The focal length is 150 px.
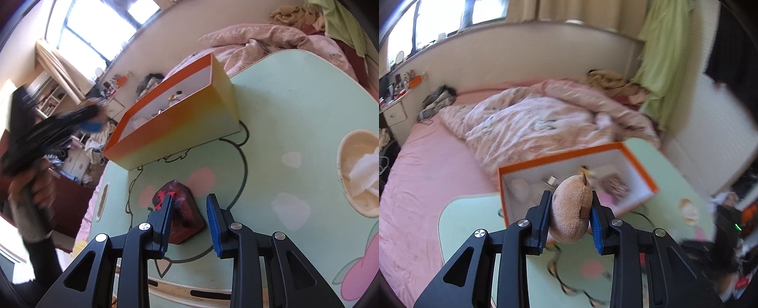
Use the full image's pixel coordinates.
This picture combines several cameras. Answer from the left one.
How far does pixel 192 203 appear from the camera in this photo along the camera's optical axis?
0.14 metres

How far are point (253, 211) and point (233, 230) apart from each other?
4.5cm

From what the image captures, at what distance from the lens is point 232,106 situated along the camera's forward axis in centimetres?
15.9

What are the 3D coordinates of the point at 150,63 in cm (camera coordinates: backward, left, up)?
(-122.3, 40.1, 100.3)

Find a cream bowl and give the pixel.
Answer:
(360, 209)

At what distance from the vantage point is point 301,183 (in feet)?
0.30

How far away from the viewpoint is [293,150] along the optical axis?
10.8cm

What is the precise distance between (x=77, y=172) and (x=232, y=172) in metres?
2.19

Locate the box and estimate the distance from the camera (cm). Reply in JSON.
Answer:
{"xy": [177, 133], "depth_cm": 18.1}

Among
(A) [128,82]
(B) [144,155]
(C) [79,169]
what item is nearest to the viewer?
(B) [144,155]

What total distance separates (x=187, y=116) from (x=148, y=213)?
0.14 m

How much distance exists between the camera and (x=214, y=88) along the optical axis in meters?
0.12

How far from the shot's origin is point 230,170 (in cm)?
14.4

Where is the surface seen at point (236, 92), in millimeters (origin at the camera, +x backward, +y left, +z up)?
(-203, -73, 107)

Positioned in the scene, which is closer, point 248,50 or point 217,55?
point 248,50

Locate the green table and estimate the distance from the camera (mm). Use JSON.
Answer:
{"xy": [284, 106], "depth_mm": 135}

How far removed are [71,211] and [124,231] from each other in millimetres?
1757

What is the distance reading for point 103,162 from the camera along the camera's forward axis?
5.218 feet

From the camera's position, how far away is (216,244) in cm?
7.0

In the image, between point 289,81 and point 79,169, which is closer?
point 289,81
